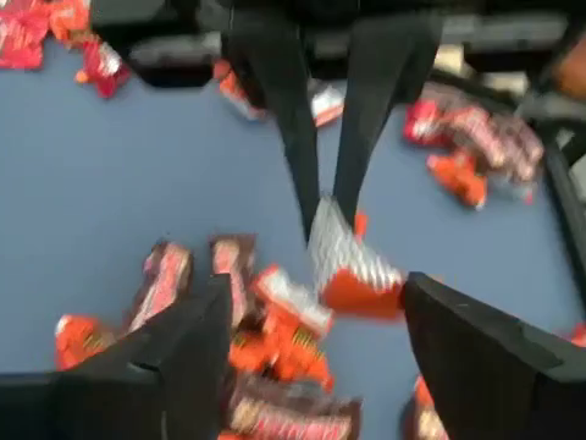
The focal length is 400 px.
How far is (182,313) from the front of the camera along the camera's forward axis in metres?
0.078

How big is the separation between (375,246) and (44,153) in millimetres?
309

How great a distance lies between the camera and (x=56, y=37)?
1.405 ft

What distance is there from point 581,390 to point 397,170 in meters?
0.410

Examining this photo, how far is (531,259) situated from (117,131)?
0.439 metres

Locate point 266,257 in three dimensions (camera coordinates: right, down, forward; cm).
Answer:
(-2.2, 3.2, 33.6)

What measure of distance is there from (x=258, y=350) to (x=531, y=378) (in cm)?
22.6

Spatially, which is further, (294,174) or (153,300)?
(153,300)

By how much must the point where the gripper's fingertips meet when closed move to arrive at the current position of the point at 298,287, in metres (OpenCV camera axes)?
(-0.003, 0.037, 0.217)

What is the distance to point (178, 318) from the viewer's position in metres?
0.075

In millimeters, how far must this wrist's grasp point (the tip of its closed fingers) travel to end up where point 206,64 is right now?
126

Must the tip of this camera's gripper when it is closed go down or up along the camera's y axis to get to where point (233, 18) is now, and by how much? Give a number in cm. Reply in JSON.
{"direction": "up", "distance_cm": 9.3}

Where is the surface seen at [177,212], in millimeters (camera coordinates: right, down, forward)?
(-100, -7, 339)

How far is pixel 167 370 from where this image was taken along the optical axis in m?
0.059

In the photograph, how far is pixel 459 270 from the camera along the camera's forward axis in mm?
383

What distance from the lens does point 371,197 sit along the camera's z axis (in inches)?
16.13

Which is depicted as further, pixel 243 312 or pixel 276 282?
pixel 276 282

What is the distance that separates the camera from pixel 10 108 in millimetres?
357

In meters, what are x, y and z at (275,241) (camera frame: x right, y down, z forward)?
(-0.016, 0.019, 0.347)

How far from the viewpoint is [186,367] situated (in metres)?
0.067

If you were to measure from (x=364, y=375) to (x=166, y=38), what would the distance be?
258 millimetres

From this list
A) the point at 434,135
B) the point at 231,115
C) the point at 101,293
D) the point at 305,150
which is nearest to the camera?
the point at 305,150

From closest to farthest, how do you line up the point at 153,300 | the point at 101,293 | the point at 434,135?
the point at 153,300, the point at 101,293, the point at 434,135

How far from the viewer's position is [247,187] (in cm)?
37.5

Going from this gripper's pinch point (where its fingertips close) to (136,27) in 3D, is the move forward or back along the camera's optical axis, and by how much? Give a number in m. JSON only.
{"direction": "forward", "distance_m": 0.035}

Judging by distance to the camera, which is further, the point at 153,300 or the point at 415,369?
the point at 415,369

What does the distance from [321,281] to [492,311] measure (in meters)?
0.043
